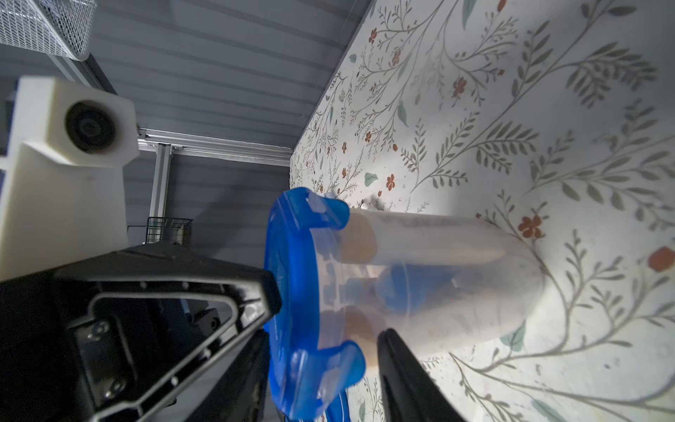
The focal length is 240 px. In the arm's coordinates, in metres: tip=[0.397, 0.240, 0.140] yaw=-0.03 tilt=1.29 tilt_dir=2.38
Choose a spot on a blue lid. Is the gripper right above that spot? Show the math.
Blue lid: pixel (310, 374)
Going straight down, the gripper lands at: (429, 331)
Offset right in the image ≈ 0.011 m, after correcting for the viewing angle (in raw pixels, the point is left of the landing spot)
Offset up in the image ≈ -0.006 m
Image right, in the arm's axes = (cos(yaw), sin(yaw)) = (cos(-0.03), sin(-0.03)) = (1.000, -0.030)
Image up, in the arm's axes = (-sin(yaw), cos(yaw)) = (0.030, 1.000)
Move = offset right * image right + offset up * image up = 0.011 * (1.000, -0.030) + (-0.006) * (0.030, 1.000) = (0.011, -0.006) m
Goal = tip + move = (0.397, 0.240) + (0.011, -0.006) = (0.408, 0.234) m
Length of the move = sqrt(0.011^2 + (-0.006)^2) = 0.013 m
Lined up (within 0.02 m)? 0.013 < 0.02, so yes
